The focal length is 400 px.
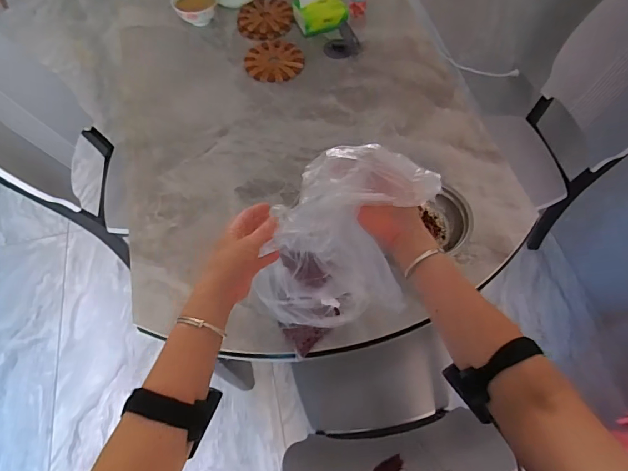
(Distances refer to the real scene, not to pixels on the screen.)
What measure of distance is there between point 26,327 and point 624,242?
2.08 meters

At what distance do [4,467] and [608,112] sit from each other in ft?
6.84

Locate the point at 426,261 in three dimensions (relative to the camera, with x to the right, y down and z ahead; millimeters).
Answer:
(129, 30, 448)

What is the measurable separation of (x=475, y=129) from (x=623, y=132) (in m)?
0.44

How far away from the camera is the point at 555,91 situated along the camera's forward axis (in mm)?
1247

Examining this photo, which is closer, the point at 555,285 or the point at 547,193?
the point at 547,193

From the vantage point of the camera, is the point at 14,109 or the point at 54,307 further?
the point at 54,307

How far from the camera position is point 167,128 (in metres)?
0.99

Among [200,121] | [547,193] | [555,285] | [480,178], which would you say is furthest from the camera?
[555,285]

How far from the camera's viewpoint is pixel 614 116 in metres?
1.03

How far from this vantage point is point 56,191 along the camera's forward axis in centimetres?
114.0

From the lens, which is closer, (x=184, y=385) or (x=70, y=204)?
(x=184, y=385)

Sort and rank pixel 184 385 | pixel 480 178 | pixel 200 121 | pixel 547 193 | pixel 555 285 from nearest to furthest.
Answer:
pixel 184 385
pixel 480 178
pixel 200 121
pixel 547 193
pixel 555 285

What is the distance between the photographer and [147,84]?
3.434 ft

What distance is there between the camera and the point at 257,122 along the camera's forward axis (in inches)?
38.59

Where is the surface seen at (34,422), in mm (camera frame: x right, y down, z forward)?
(-895, 603, 1366)

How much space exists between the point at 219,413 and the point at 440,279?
3.913 feet

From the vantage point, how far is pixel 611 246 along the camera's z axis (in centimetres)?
127.4

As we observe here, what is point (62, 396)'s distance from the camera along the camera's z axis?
1.41m

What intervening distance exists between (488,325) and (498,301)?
1210 millimetres

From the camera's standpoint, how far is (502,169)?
86.5 cm

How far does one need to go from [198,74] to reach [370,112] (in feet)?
1.52

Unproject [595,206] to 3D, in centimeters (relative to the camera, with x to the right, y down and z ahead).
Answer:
(95.3, -9.8, 128.5)
